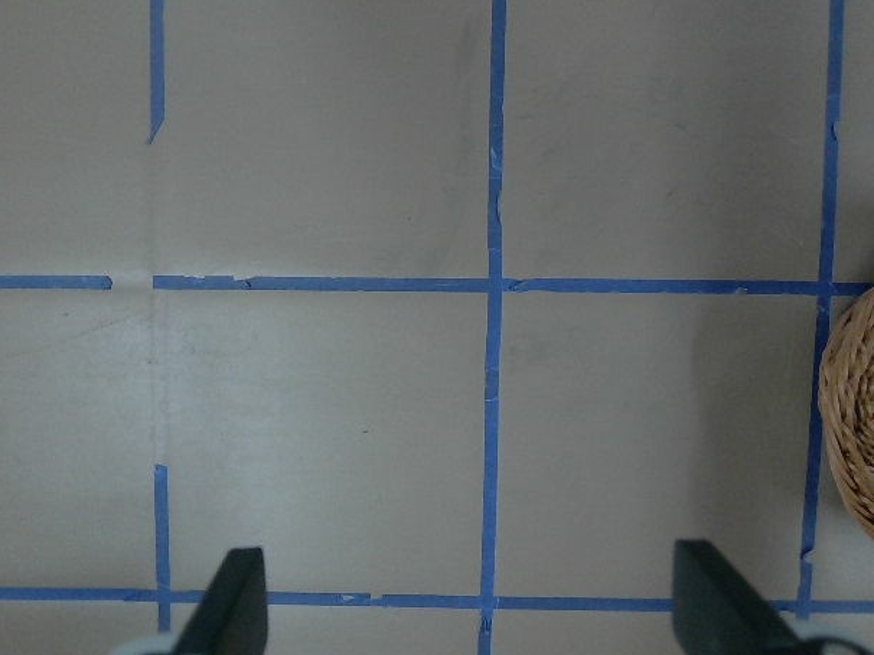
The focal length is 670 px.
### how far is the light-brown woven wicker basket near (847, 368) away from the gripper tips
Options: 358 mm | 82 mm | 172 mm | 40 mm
358 mm

